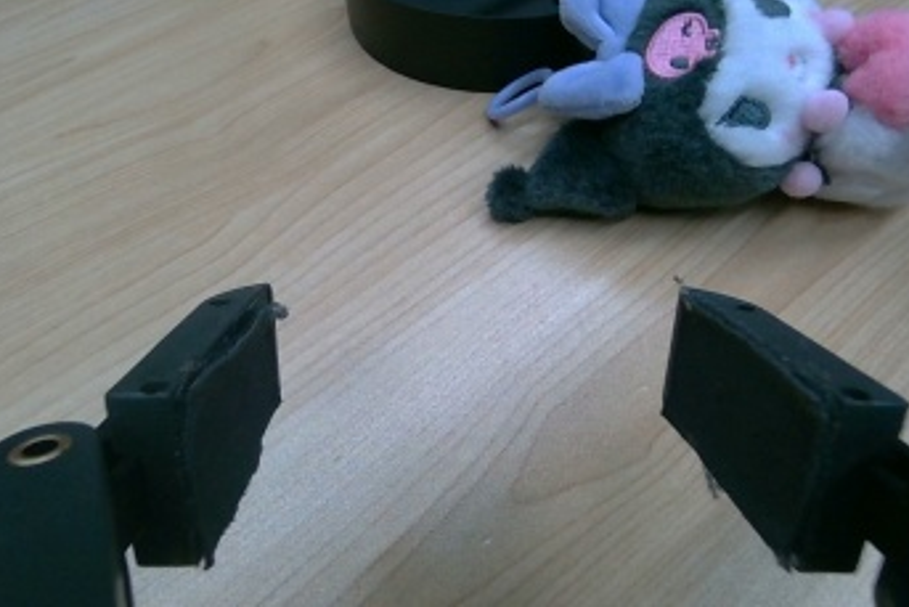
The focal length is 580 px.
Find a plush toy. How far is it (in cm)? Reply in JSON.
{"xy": [700, 99], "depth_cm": 15.0}
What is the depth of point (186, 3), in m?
0.292
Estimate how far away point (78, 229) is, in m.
0.202
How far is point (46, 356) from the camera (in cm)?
17.0
